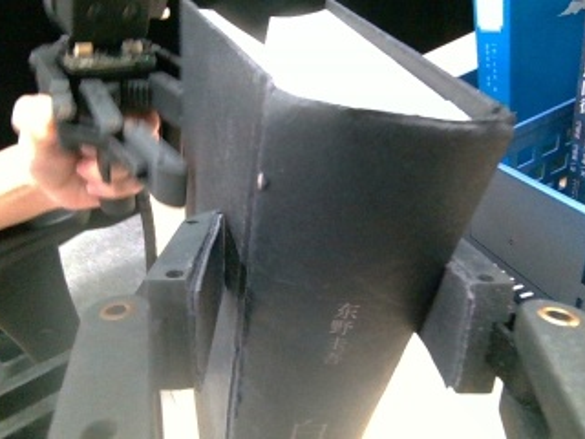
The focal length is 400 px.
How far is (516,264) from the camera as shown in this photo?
0.720 feet

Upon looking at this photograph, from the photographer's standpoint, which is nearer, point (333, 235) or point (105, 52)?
point (333, 235)

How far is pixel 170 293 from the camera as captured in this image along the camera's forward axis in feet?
0.217

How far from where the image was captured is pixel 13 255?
0.367 meters

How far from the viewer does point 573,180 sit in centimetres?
25.3

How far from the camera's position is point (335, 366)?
0.268ft

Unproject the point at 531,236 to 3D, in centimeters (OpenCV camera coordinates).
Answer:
(11.7, 0.8, 19.9)

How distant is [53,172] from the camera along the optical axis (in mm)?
257

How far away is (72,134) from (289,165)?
17.9 centimetres

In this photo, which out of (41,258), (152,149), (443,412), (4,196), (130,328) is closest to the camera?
(130,328)

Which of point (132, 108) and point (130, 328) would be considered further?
point (132, 108)

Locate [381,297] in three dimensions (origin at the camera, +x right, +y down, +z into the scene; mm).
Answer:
(16, 14, 74)

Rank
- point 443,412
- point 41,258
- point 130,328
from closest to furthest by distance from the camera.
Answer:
point 130,328, point 443,412, point 41,258

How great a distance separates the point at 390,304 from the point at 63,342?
50.8cm

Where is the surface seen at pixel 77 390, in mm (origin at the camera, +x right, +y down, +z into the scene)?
(-26, 21, 47)

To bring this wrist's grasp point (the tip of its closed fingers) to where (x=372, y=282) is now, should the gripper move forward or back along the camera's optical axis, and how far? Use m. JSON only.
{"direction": "back", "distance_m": 0.041}

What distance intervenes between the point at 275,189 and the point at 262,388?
47 mm

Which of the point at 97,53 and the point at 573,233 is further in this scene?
the point at 97,53

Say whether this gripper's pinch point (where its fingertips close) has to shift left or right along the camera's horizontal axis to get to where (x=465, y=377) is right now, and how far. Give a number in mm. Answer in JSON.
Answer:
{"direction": "right", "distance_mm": 27}

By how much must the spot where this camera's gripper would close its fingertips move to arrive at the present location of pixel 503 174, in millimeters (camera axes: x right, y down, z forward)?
(98, -28, 84)

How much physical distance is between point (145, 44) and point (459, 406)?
270 mm

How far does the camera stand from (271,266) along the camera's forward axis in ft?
0.230

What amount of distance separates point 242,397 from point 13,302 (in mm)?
431

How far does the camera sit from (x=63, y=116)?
18.7 cm

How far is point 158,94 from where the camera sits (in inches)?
8.77

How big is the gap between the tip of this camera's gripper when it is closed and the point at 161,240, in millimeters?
324

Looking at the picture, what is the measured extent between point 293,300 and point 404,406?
0.588 ft
